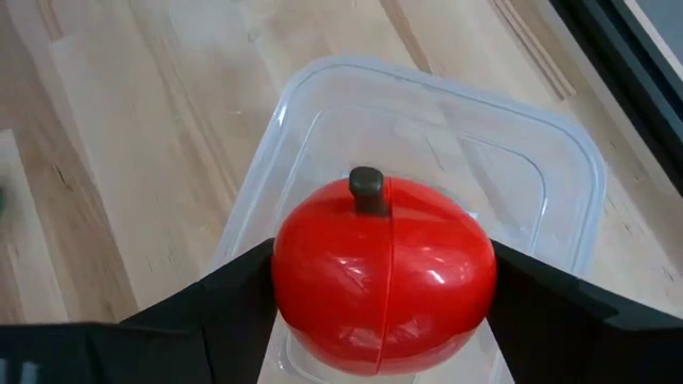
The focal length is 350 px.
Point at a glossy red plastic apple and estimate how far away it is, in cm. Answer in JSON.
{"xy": [385, 260], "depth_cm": 7.7}
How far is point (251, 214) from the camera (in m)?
0.21
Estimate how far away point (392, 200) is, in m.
0.09
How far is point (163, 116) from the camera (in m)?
0.23
